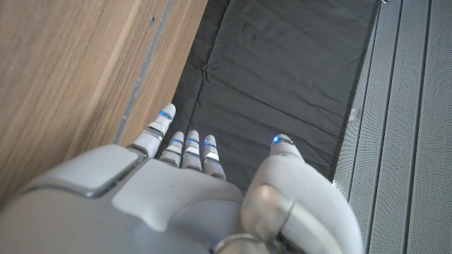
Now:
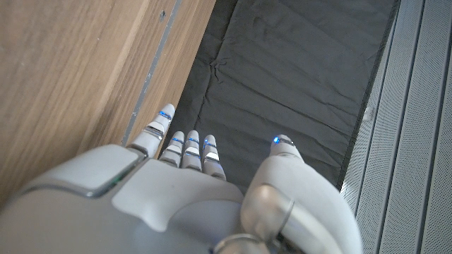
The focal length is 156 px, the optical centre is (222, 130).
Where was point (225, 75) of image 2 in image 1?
[216, 79]
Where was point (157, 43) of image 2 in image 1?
[146, 48]
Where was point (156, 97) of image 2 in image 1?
[147, 101]
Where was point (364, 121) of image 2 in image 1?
[351, 121]
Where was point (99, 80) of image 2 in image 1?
[89, 83]
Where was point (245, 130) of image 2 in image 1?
[237, 132]
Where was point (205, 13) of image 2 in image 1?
[195, 18]
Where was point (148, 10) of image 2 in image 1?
[137, 16]
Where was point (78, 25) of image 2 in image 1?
[67, 30]
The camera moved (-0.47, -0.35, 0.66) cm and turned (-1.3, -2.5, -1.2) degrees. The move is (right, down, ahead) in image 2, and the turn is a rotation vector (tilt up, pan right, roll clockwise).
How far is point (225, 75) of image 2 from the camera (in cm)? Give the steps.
Match in image 1: (216, 79)
Lens distortion: small
Corrected for the turn = (216, 79) rotated by (1.3, 2.5, 1.2) degrees = (224, 75)
Shift in x = 224 - 225 = -1 px, too small to triangulate
Estimated depth ~ 65.3 cm
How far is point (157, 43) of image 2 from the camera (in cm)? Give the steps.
Match in image 1: (146, 48)
Lens distortion: small, but non-square pixels can throw off triangulation
Estimated depth ~ 24.6 cm
